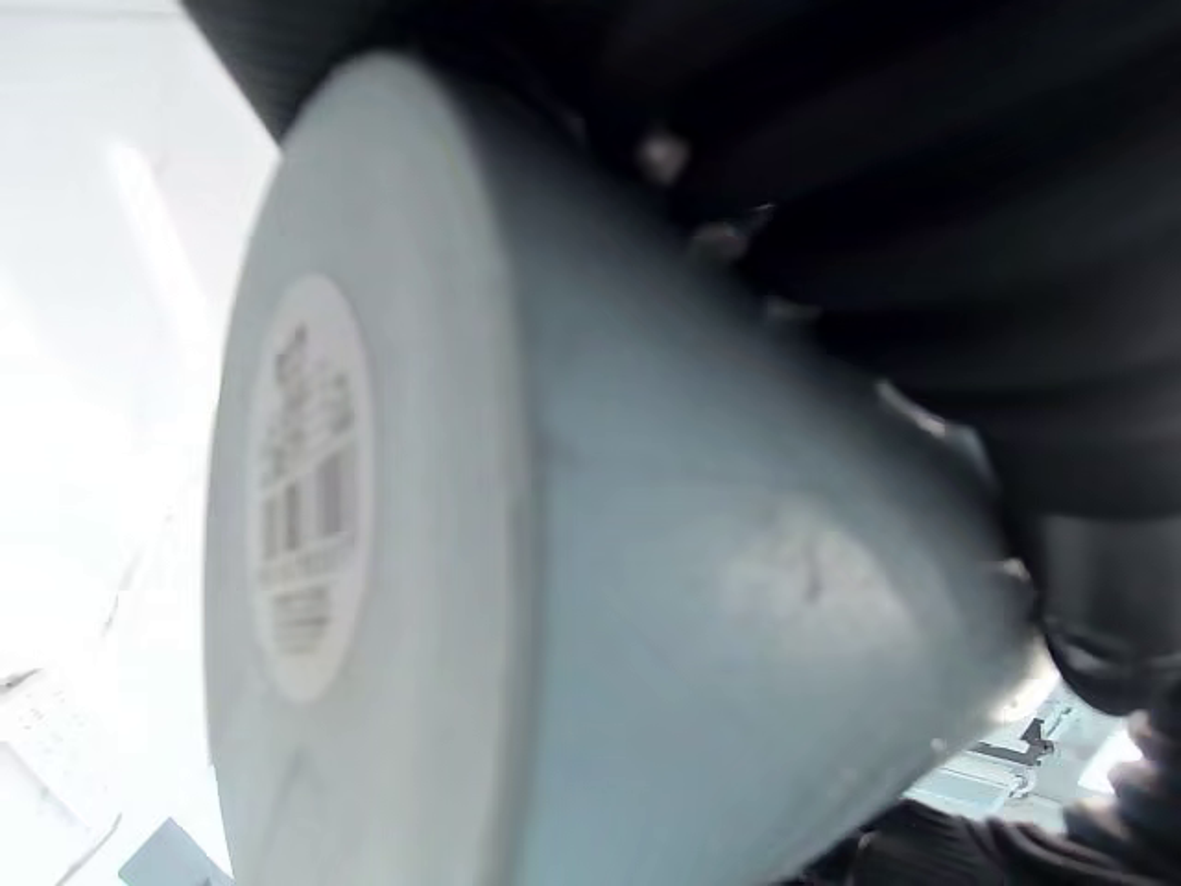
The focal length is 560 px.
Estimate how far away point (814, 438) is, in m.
0.061
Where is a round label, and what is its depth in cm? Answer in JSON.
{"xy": [309, 497], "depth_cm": 6.6}
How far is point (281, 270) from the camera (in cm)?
7.4
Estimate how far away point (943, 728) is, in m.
0.075
